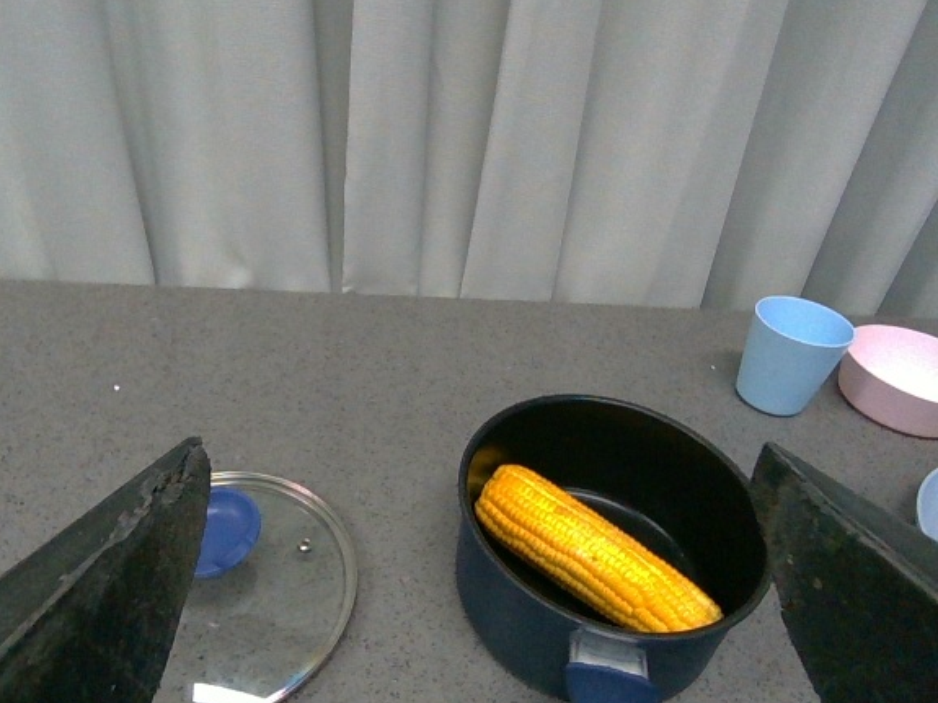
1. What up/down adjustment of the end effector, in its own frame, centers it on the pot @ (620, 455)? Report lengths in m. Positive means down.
0.219
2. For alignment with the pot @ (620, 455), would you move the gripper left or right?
right
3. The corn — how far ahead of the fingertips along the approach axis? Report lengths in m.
0.186
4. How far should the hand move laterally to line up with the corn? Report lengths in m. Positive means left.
-0.068
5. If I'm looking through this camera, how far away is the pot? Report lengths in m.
0.439
